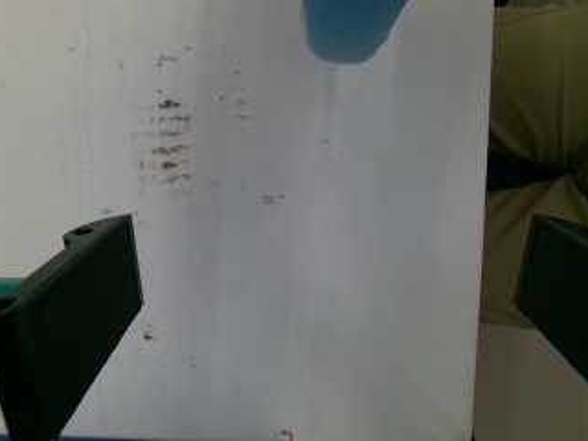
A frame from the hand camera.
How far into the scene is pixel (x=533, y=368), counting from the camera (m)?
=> about 0.949 m
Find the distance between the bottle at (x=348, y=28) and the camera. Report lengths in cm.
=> about 29.3 cm
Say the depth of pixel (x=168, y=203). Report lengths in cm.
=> about 30.5 cm
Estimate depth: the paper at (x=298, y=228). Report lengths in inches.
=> about 12.0 in
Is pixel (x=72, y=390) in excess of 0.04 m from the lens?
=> yes
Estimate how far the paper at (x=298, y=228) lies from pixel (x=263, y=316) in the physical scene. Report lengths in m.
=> about 0.074 m
